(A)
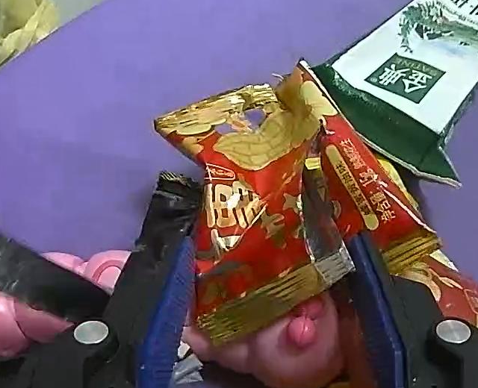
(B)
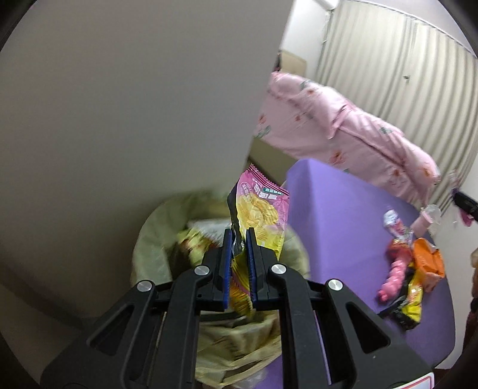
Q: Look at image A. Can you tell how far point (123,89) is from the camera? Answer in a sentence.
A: That's 22.2 cm.
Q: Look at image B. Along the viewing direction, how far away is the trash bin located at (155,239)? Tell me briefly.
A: Maybe 20.3 cm.
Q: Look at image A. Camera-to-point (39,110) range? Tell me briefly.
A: About 21.7 cm.
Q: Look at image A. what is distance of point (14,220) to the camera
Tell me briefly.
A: 18.6 cm.
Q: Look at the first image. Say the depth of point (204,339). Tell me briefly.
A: 13.4 cm, roughly.
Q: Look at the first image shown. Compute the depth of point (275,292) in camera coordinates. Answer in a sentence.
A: The camera is 12.4 cm from point (275,292).
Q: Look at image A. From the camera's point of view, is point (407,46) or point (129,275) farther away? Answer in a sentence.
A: That's point (407,46).
